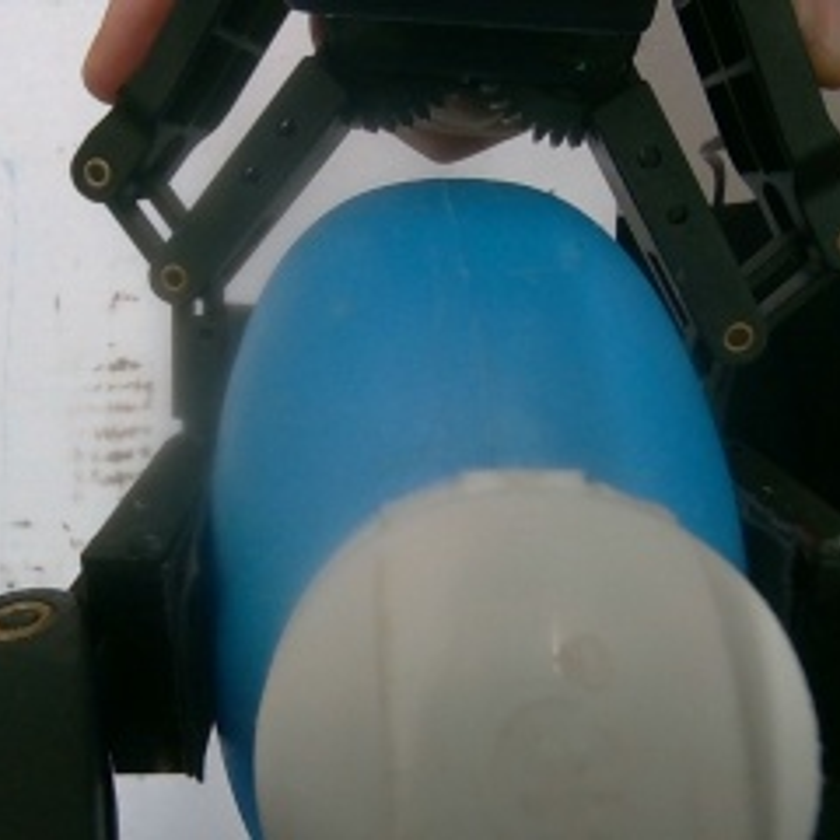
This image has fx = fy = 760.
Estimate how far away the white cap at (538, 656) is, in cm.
5.8
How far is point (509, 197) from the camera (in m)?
0.095
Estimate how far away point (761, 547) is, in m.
0.082
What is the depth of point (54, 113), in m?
0.387
